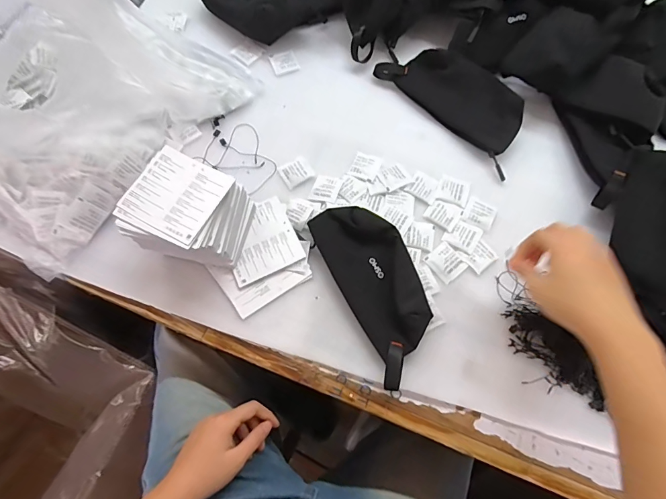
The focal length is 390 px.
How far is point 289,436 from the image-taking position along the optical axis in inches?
41.24

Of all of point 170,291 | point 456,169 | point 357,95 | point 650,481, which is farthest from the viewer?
point 357,95

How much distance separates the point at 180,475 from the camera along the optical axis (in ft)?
1.33

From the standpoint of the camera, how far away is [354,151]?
554mm

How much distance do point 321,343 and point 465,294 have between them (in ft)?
0.61

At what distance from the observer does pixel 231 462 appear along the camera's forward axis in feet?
1.38

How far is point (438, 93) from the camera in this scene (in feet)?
1.87

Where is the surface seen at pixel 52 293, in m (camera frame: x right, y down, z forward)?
(-0.482, 0.075, 0.666)

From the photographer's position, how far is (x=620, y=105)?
1.744 feet

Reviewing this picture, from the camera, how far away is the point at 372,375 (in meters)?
0.44

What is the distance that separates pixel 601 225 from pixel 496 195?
130 millimetres

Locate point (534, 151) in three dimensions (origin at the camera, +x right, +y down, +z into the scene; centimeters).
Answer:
(28.0, -13.7, 54.2)

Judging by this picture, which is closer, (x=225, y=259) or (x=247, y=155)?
(x=225, y=259)

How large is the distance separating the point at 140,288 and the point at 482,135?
49.9cm

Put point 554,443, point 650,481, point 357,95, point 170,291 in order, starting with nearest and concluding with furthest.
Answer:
point 650,481 < point 554,443 < point 170,291 < point 357,95

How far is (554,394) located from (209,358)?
1.398 feet

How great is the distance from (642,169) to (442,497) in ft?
1.58

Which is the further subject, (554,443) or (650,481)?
(554,443)

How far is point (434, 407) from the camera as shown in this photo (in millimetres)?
432

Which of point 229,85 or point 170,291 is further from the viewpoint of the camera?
point 229,85

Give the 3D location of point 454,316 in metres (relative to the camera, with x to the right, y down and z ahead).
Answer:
(0.145, 0.079, 0.462)

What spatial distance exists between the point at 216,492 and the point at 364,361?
0.21 metres

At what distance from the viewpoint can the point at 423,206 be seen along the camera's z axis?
516mm
